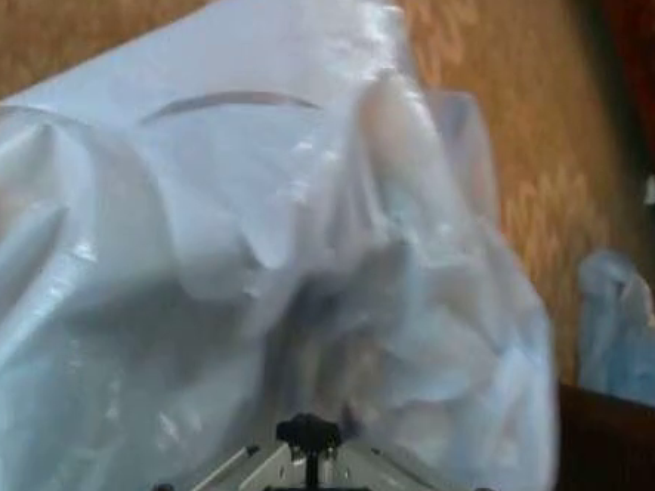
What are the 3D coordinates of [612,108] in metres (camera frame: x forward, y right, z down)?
(0.799, 0.441, -0.158)

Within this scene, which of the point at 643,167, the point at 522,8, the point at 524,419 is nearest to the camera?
the point at 524,419

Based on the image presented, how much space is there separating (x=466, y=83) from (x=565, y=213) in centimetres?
25.2

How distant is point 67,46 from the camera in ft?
1.082

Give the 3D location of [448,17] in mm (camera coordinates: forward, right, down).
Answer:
(579, 137, -197)

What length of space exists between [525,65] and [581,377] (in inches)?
14.26

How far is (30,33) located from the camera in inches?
12.40

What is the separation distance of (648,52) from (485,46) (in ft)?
0.643

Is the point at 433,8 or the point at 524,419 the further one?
the point at 433,8

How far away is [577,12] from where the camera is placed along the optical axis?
734mm

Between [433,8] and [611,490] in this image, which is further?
[433,8]

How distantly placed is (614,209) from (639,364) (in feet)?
0.614

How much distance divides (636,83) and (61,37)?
673 mm

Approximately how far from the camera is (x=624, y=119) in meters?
0.820

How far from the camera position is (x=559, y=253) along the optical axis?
0.732 metres

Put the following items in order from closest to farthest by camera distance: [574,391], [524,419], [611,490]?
[524,419] → [611,490] → [574,391]

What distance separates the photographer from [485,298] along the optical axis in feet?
0.652

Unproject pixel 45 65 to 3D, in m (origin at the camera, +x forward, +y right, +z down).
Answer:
(0.321, -0.197, -0.094)

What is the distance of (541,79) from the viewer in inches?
27.25

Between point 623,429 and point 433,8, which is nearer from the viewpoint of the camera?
point 623,429

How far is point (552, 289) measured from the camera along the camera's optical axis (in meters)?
0.724

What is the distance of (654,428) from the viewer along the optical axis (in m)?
0.486
